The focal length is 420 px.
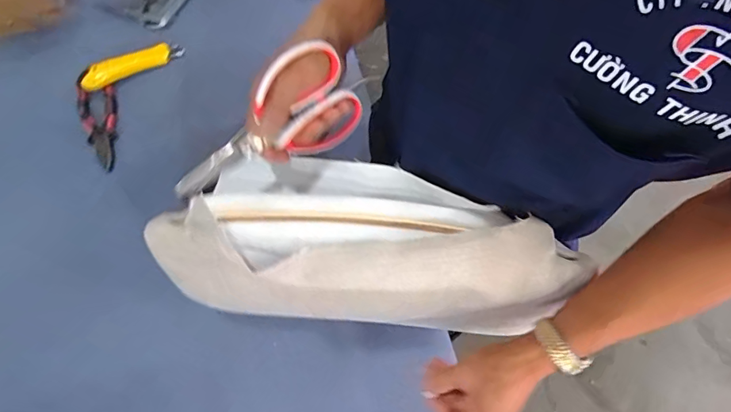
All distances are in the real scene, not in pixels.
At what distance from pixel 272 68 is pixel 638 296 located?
1.207 feet

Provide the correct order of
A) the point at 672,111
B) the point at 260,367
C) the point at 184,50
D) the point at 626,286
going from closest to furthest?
the point at 672,111, the point at 626,286, the point at 260,367, the point at 184,50

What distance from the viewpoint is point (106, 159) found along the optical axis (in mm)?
616

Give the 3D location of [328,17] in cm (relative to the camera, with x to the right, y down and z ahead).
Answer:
(-3.4, -17.6, 39.4)

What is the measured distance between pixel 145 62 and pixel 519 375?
2.251 feet

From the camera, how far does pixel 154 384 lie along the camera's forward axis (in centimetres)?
57.5

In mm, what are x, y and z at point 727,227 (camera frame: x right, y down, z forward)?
(268, 16, 301)

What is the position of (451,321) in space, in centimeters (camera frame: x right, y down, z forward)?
(10.3, 13.7, 49.3)

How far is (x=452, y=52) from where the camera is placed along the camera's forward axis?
297mm

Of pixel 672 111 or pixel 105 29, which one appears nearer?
pixel 672 111

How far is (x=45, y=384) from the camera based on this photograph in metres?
0.58

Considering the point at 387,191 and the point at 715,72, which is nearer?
the point at 715,72

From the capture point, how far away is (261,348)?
581 millimetres

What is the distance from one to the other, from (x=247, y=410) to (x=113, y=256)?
29.8cm

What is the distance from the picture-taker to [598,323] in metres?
0.36

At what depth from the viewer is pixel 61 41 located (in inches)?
28.09

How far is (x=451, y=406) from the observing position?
0.44m

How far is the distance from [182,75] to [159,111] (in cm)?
6.9

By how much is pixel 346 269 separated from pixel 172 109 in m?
0.45

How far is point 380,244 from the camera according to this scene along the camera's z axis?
0.38 metres

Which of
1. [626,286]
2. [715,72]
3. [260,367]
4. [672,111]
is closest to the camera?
[715,72]

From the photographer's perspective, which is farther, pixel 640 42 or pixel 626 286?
pixel 626 286

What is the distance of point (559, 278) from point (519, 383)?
10.5 centimetres
